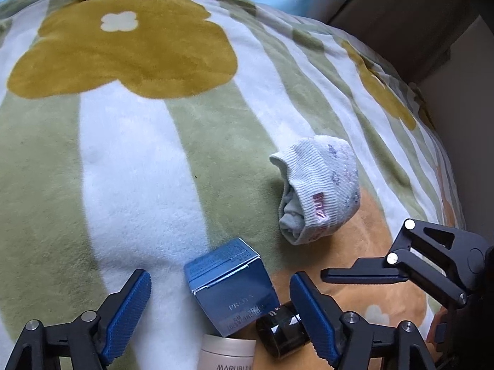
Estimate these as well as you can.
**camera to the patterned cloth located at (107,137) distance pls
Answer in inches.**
Roughly 4.4 in

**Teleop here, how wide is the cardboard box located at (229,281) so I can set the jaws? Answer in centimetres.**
Roughly 3.7 cm

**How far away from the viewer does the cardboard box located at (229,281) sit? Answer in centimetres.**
Roughly 10.1 cm

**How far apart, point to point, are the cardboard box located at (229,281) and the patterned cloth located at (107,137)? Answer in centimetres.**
Roughly 10.7 cm

